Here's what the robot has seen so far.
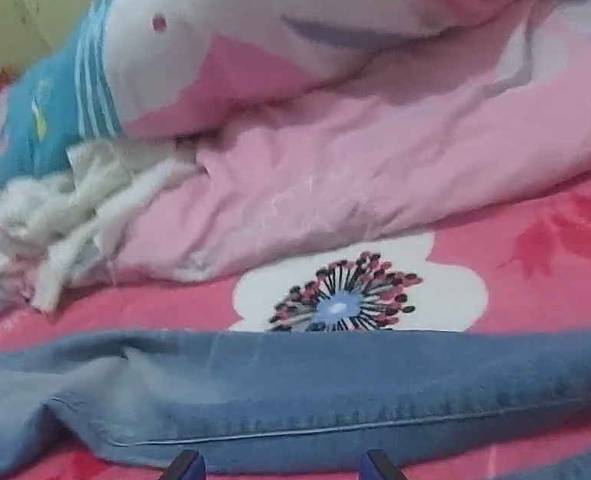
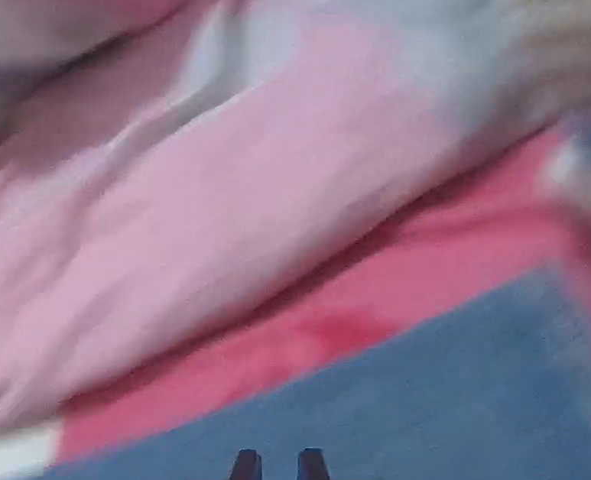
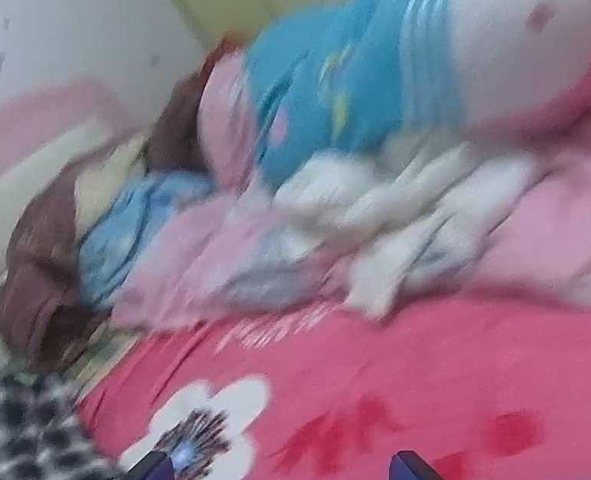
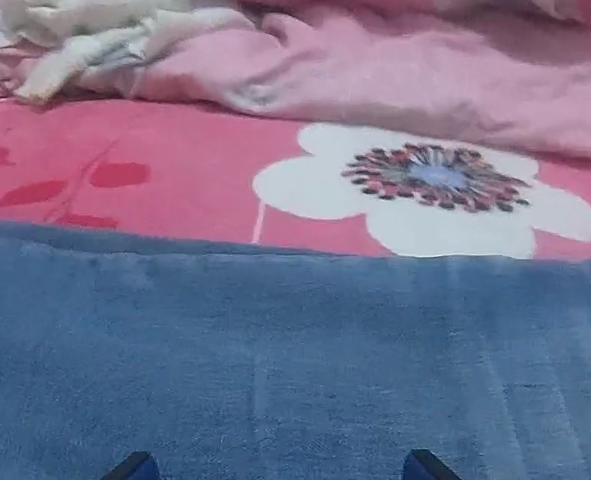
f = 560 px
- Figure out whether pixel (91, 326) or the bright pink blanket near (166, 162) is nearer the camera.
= pixel (91, 326)
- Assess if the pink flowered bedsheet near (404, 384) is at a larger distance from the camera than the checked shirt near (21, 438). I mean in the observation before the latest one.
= Nope
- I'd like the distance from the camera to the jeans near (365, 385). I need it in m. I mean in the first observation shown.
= 0.353
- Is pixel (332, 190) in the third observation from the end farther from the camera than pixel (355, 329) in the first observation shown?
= Nope
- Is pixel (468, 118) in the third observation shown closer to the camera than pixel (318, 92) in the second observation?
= Nope
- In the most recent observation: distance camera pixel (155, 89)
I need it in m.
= 0.557
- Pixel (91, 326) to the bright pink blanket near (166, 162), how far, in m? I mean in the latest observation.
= 0.241
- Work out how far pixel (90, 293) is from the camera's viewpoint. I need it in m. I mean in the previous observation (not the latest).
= 1.096
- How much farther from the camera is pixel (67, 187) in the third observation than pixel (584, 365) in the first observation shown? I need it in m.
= 0.926
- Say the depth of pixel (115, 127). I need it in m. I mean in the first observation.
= 0.776
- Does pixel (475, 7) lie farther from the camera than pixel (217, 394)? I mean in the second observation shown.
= Yep
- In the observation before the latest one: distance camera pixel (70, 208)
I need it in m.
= 1.134
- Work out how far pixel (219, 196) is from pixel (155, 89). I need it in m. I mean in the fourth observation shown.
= 0.241
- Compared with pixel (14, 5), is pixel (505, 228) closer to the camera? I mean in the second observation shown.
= Yep
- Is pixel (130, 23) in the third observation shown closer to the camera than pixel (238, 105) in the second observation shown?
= Nope
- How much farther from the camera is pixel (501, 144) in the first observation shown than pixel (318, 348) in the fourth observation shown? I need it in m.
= 0.299
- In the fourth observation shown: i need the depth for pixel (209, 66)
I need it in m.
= 0.533
